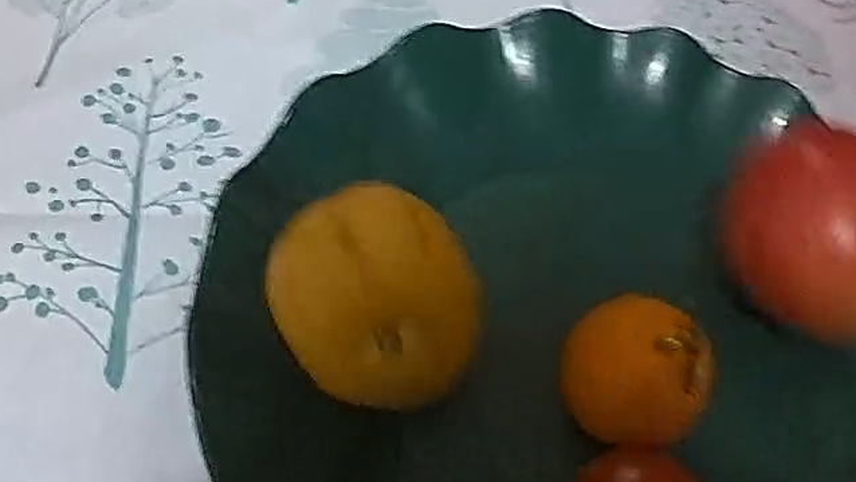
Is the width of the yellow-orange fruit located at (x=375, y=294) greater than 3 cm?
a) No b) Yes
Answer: b)
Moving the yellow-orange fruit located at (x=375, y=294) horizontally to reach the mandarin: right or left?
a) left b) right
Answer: b)
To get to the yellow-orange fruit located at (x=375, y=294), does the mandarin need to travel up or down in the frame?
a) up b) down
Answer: a)
